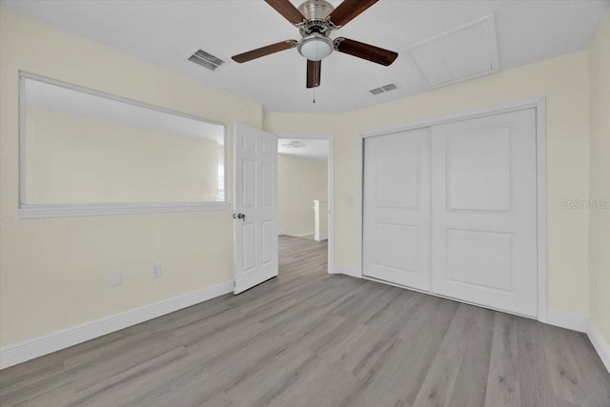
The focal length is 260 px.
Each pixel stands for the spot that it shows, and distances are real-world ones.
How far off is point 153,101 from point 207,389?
2.47 metres

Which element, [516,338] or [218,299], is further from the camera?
[218,299]

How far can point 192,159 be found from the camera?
3.15m

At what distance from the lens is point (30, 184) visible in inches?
76.9

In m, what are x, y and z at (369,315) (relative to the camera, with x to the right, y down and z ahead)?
(0.63, 1.09, 2.51)

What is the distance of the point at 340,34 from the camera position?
2010 mm

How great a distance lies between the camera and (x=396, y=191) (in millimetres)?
3340

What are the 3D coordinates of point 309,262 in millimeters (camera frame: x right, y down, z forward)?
(74, 1026, 4461)

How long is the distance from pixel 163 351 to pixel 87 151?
1925 millimetres

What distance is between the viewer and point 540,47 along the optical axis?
212cm

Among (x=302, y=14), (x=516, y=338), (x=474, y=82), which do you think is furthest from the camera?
(x=474, y=82)

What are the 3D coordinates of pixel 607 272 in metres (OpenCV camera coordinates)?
(2.07, 0.47, 1.76)

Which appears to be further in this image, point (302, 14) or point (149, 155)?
point (149, 155)

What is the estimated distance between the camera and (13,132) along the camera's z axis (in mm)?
1795

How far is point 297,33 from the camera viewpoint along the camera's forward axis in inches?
77.3

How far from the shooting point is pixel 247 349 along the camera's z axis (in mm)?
1942

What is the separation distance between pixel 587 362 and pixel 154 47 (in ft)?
13.2

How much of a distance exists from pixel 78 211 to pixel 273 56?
2066mm

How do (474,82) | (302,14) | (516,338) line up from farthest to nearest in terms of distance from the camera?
(474,82)
(516,338)
(302,14)

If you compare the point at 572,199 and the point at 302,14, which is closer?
the point at 302,14

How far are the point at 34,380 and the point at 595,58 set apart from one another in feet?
14.9

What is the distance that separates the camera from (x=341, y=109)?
359 cm

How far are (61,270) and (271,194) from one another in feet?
7.22
